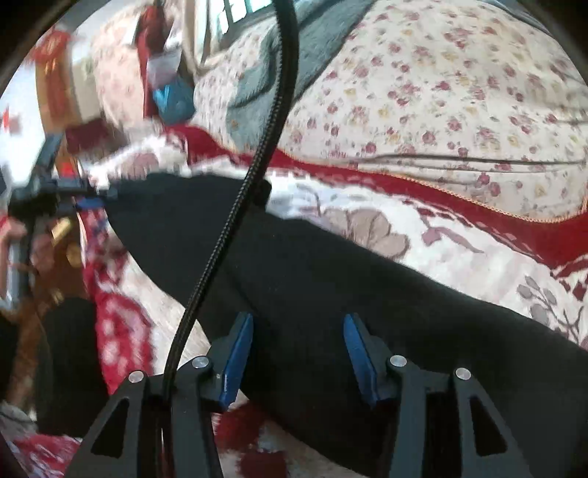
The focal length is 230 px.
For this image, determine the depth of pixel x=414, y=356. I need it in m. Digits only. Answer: 0.104
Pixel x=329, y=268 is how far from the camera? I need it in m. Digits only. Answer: 0.148
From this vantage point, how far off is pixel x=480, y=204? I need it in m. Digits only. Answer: 0.284
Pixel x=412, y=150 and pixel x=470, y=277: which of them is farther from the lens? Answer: pixel x=412, y=150
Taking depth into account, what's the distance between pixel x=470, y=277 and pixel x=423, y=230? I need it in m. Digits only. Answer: 0.076
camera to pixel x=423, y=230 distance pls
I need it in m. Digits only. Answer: 0.209
